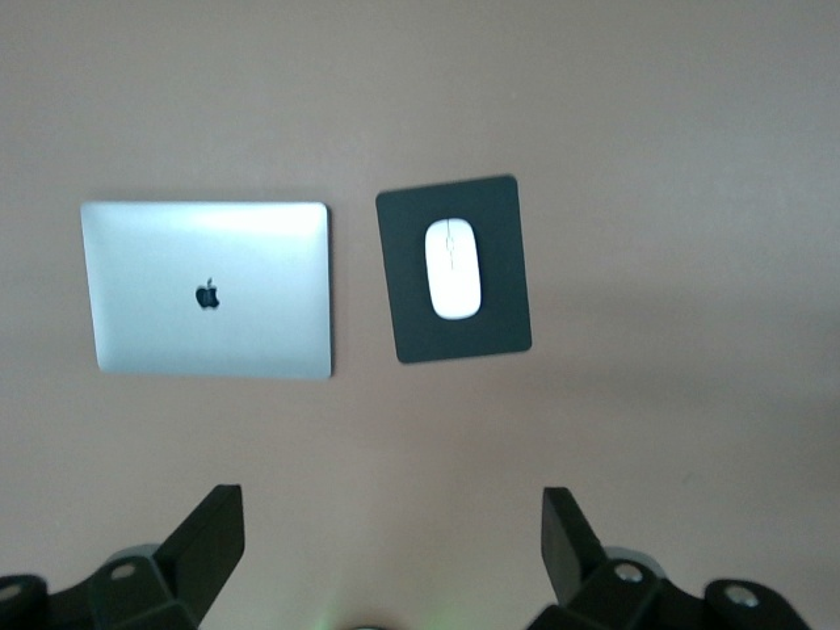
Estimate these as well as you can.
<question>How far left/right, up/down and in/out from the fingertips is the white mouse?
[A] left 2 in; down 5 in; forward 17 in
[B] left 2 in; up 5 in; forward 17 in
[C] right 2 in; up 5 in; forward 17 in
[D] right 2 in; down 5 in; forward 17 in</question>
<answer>C</answer>
